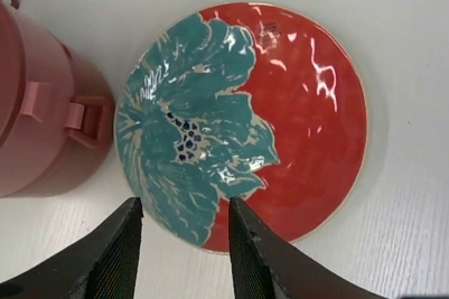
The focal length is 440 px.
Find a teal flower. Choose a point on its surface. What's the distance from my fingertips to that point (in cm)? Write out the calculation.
Where the fingertips would meet: pixel (181, 203), depth: about 14.9 cm
Teal flower: pixel (194, 142), depth: about 38.9 cm
Ahead = object depth - fingertip depth = 38.9 - 14.9 = 24.0 cm
Right of the fingertips: about 0.5 cm
Down from the fingertips: about -2.1 cm
Straight-line distance = sqrt(ahead^2 + right^2 + down^2) = sqrt(24.0^2 + 0.5^2 + (-2.1)^2) = 24.1 cm
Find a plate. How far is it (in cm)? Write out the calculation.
Location: (243, 105)
Edges: (116, 145), (365, 104)
Size in the image = sqrt((365 - 116)^2 + (145 - 104)^2) = 252 px
True size: about 21.1 cm
Depth = focal length * true size / size in the image = 440 * 21.1 / 252 = 36.8 cm
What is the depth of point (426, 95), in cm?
36.0
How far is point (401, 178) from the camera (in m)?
0.356
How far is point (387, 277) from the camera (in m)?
0.349
